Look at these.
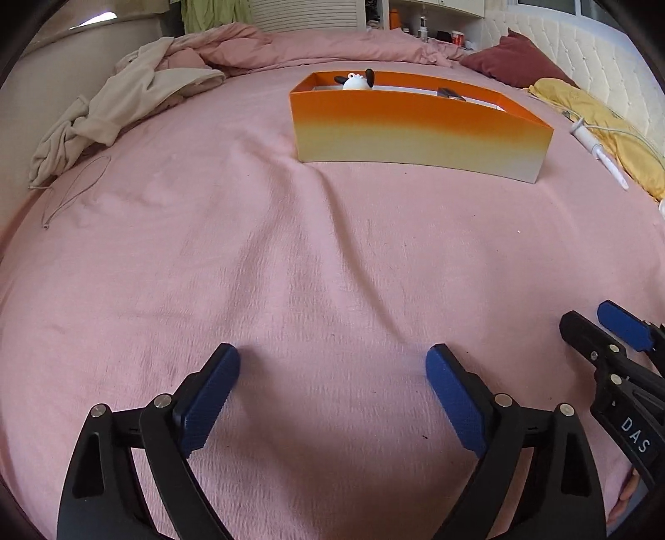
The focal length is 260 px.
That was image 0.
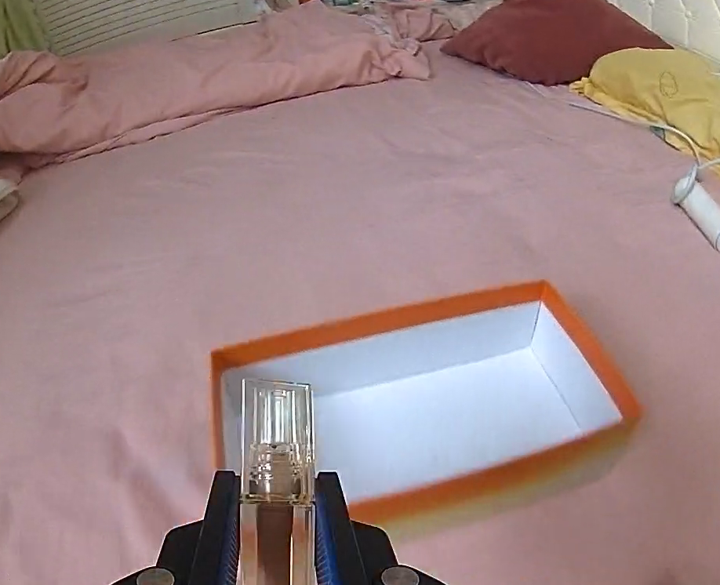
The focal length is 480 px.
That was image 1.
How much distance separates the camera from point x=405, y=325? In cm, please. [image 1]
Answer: approx. 31.7 centimeters
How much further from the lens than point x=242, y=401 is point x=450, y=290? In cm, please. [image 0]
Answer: approx. 2.6 centimeters
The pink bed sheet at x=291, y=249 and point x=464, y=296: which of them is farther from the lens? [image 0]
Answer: the pink bed sheet at x=291, y=249
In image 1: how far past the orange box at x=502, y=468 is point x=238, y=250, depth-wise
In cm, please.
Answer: approx. 26.3 centimeters
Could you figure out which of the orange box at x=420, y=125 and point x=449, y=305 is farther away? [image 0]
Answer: the orange box at x=420, y=125
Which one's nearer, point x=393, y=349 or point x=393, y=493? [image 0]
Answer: point x=393, y=493
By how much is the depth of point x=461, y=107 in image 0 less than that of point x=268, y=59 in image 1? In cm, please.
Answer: 72.5 centimeters
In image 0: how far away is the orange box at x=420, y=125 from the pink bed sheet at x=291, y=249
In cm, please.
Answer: approx. 13.5 centimeters
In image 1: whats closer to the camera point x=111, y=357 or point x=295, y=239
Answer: point x=111, y=357
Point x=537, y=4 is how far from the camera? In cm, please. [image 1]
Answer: approx. 83.1 centimeters
